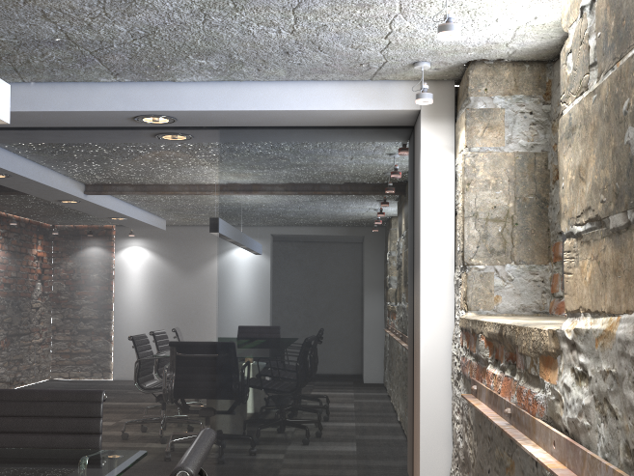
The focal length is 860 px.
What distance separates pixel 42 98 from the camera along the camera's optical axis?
4053 mm

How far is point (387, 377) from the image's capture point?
14.0 ft

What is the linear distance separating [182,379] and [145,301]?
0.45 meters

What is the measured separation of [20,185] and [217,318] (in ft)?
4.08

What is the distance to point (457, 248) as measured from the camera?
3760 mm

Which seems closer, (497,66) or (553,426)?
(553,426)

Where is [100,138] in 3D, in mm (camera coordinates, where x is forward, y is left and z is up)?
(4445, 1122, 515)

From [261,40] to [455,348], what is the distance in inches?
61.5

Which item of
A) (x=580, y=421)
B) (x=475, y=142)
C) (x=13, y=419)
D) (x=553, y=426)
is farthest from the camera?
(x=475, y=142)

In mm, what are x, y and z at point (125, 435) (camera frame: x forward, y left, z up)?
(4328, 977, -1011)

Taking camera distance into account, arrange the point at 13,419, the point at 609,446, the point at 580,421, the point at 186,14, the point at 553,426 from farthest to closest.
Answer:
the point at 186,14, the point at 13,419, the point at 553,426, the point at 580,421, the point at 609,446

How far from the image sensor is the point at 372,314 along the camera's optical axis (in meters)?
4.30

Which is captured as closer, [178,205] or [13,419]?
[13,419]

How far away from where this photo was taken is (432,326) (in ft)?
12.8

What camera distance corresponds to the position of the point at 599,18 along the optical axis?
1.70 m

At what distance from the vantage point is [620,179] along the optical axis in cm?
153

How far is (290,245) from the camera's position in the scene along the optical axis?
4342 mm

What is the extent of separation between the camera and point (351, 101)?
3995mm

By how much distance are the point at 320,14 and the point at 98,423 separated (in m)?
1.60

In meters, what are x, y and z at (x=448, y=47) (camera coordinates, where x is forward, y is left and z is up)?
(3.49, -0.53, 0.76)

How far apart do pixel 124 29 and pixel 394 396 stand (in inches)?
85.8

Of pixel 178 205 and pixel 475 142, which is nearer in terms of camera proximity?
pixel 475 142

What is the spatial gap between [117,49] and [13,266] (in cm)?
149
